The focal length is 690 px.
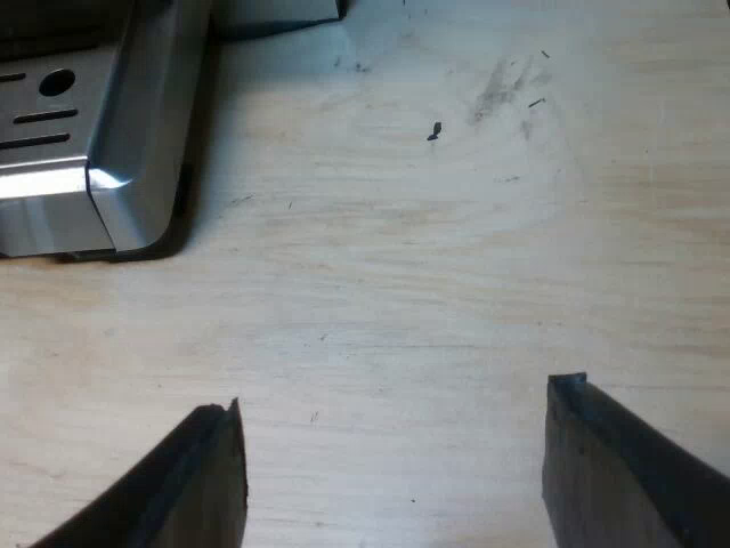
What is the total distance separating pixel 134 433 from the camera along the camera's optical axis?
31.1 centimetres

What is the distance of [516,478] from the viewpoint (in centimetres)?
27.4

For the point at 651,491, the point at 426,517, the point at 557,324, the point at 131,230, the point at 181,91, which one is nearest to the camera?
the point at 651,491

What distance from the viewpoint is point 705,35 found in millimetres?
375

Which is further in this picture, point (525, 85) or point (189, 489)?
point (525, 85)

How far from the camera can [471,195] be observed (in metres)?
0.347

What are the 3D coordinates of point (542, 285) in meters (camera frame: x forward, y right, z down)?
(0.315, 0.075, 0.000)

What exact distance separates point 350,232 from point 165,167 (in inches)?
3.76

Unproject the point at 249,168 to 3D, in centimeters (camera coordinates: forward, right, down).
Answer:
(38.0, -6.9, -6.4)

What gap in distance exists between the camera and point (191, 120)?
40.6 cm

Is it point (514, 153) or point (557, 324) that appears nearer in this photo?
point (557, 324)

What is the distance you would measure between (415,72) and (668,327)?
0.650 feet

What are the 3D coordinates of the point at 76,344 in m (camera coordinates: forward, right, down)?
(0.340, -0.144, 0.028)

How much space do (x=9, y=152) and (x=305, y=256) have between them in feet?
0.480

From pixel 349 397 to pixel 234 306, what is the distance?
7.7cm

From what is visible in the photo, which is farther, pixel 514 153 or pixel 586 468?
pixel 514 153

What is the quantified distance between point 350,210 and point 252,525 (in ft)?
0.516

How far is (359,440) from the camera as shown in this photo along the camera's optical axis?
0.292 meters

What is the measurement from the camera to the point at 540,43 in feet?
1.283

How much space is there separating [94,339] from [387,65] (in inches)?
8.61

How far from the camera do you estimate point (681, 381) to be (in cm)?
28.3

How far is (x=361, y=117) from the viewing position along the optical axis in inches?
15.18

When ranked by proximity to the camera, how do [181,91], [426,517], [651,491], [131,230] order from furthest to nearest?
[181,91], [131,230], [426,517], [651,491]
